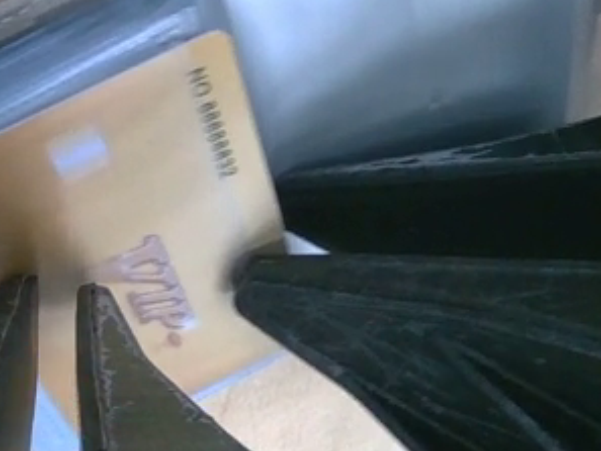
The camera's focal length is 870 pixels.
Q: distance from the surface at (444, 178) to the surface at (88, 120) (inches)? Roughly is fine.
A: The distance is about 3 inches.
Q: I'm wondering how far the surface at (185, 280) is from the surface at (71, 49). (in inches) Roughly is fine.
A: The distance is about 2 inches.
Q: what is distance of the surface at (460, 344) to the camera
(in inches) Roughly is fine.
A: I'd estimate 6 inches.
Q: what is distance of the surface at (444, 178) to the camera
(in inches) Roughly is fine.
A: The surface at (444, 178) sits about 7 inches away.
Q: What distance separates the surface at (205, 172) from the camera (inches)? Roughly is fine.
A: Looks like 6 inches.
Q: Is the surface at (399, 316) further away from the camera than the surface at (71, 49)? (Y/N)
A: Y
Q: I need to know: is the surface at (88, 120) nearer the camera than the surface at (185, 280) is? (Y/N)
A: Y
